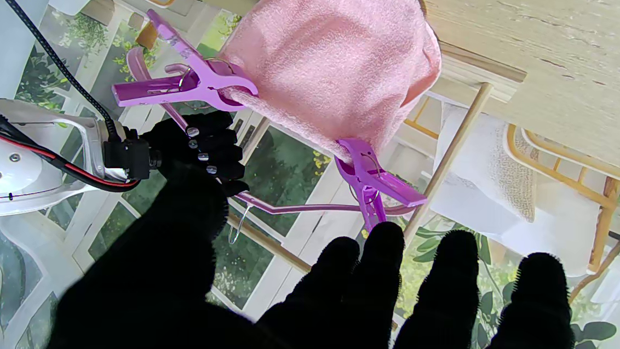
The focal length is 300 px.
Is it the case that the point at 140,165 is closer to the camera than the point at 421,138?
Yes.
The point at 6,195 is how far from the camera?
302 millimetres.
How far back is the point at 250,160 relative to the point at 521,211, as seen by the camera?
210 millimetres.
